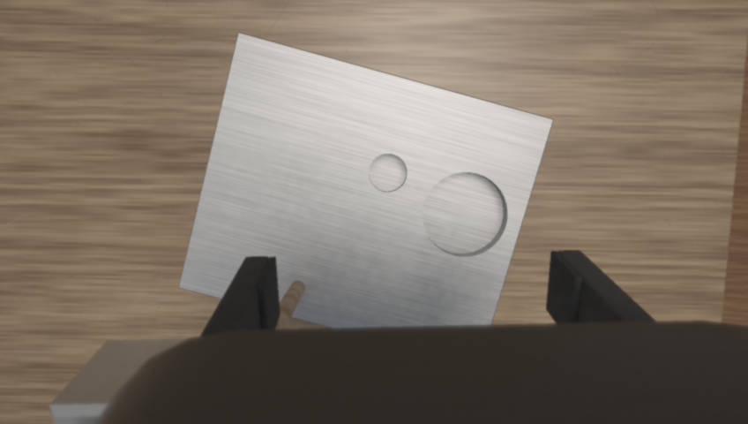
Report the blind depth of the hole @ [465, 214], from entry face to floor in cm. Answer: About 0.7 centimeters.
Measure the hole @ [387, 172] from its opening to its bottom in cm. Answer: About 0.6 centimeters.
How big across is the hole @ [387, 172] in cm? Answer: About 1.5 centimeters.
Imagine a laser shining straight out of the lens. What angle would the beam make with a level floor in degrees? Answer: About 84°.
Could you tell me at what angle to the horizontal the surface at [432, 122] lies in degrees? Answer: About 0°.
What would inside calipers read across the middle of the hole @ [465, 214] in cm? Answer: About 3.3 centimeters.
